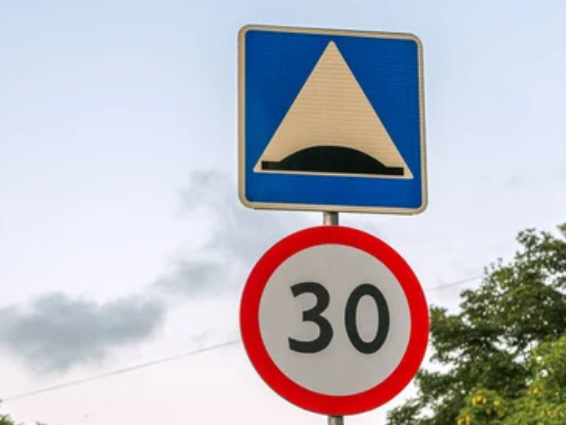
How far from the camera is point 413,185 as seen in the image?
13.2 feet

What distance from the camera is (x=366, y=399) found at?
364 centimetres

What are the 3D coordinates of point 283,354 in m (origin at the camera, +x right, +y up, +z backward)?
(0.00, -0.42, -3.65)

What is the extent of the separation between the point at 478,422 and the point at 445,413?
10.2 feet

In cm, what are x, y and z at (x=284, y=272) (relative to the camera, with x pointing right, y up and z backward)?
(0, -18, -374)

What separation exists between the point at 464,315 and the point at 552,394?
5614 millimetres

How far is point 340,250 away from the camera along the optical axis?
3.77m

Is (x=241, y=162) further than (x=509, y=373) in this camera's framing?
No

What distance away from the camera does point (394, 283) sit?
3.80m

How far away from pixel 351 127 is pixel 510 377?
29416 millimetres

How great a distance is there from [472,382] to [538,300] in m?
2.92

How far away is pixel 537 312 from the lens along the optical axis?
33.0 meters

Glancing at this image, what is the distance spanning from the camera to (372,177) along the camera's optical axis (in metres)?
3.98

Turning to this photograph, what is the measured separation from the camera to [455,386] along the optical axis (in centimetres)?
3303

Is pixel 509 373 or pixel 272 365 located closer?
pixel 272 365

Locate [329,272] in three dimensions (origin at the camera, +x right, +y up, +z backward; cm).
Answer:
(14, -18, -374)

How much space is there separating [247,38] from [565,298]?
30.7 meters

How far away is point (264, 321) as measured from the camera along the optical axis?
3.70 metres

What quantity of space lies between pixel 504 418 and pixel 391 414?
5037mm

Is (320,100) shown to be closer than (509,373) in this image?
Yes

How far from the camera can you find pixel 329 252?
376 cm
